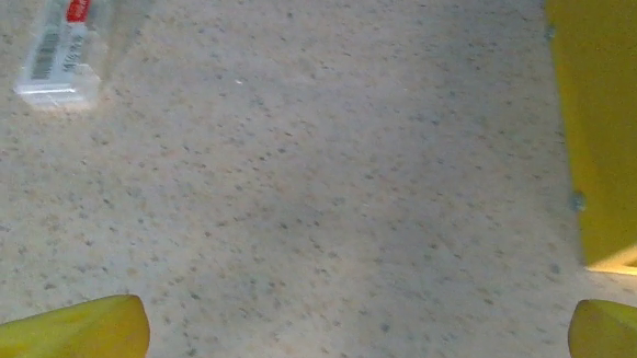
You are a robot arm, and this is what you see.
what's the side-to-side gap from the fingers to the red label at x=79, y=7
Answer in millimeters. left 182 mm
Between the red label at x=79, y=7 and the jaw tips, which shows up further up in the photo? the red label at x=79, y=7
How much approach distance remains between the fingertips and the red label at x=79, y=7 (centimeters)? 22.1 cm
